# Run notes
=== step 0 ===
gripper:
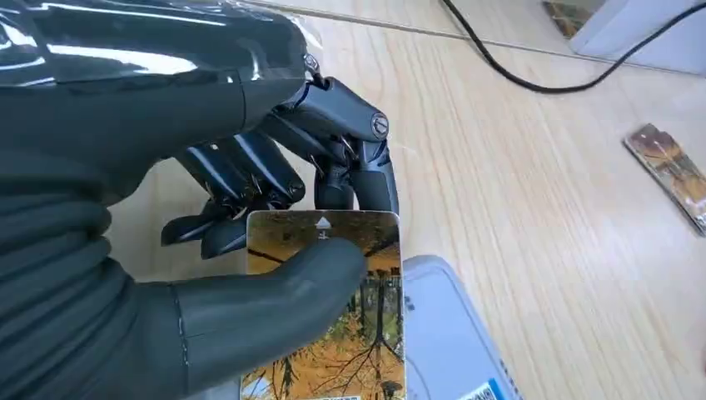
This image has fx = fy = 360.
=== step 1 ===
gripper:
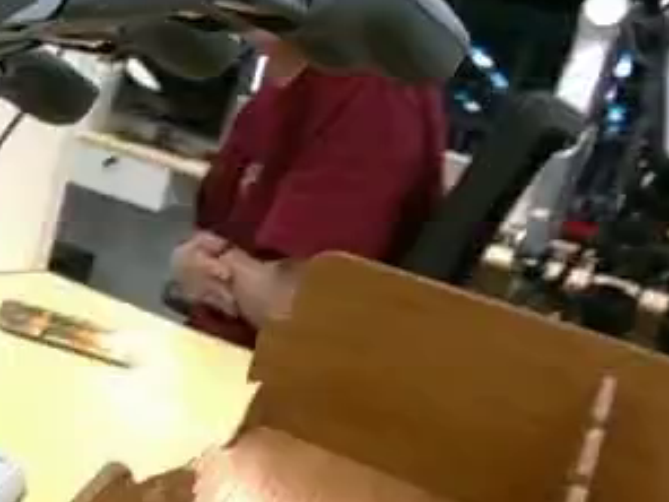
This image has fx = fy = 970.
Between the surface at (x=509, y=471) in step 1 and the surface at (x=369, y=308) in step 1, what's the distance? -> It's about 0.06 meters.
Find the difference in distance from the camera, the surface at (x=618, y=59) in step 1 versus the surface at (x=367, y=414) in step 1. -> Just about 1.75 meters.
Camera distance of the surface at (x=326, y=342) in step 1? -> The camera is 0.30 meters from the surface at (x=326, y=342) in step 1.
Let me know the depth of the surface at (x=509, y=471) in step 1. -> I'd estimate 0.29 meters.
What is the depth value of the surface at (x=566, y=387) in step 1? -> Somewhere near 0.28 meters.
